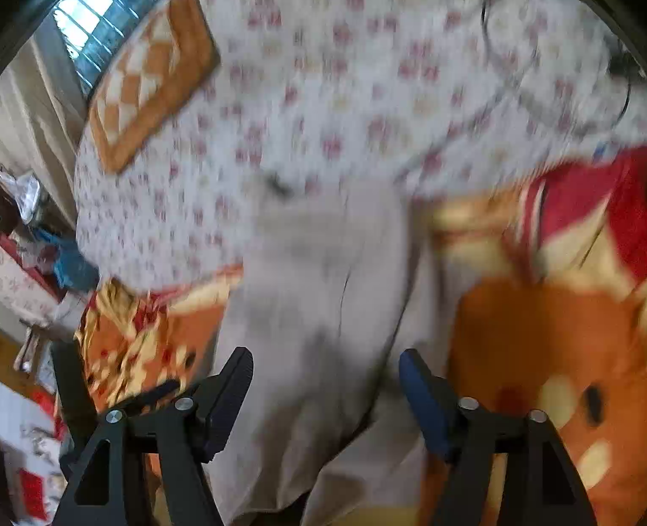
Seen from the camera, of the surface at (521, 263) and the surface at (545, 292) the further one is the surface at (521, 263).
Between the surface at (117, 200) and the surface at (510, 145), the one that comes first in depth is the surface at (510, 145).
In the depth comparison of the surface at (295, 104) and the surface at (398, 103), the closer one is the surface at (398, 103).
